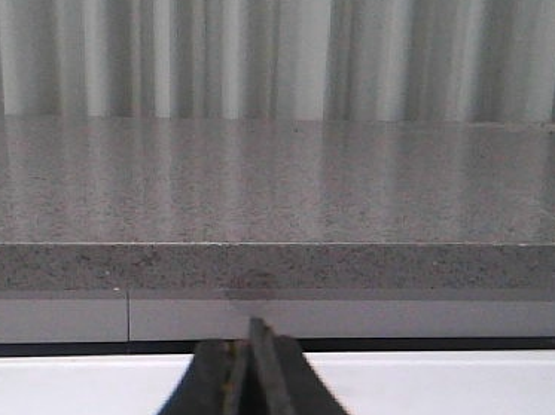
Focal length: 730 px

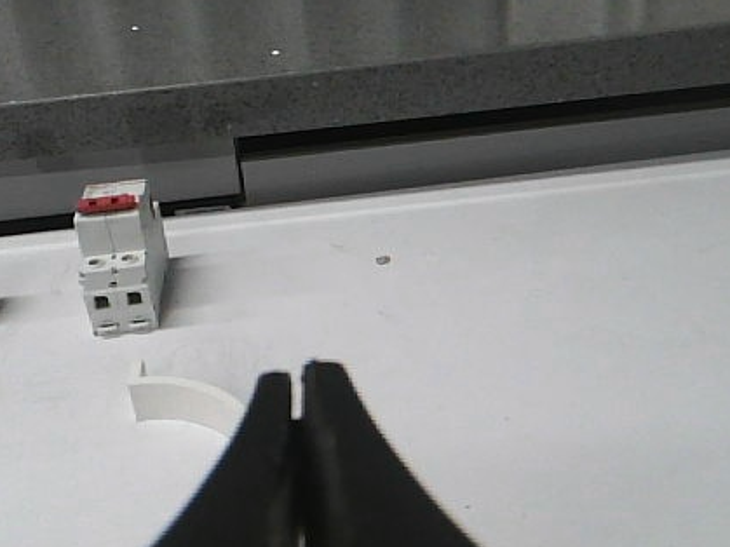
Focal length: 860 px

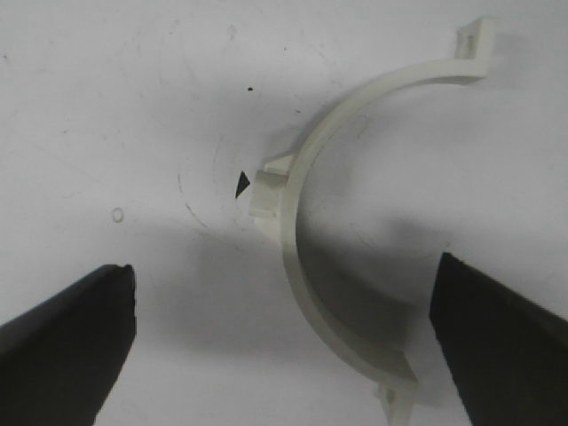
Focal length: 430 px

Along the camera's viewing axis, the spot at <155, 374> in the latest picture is 18 cm out.
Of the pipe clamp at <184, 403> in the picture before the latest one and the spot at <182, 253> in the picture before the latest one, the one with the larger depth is the spot at <182, 253> in the picture before the latest one.
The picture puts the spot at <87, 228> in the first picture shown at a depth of 59 cm.
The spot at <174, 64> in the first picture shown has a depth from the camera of 105 cm.
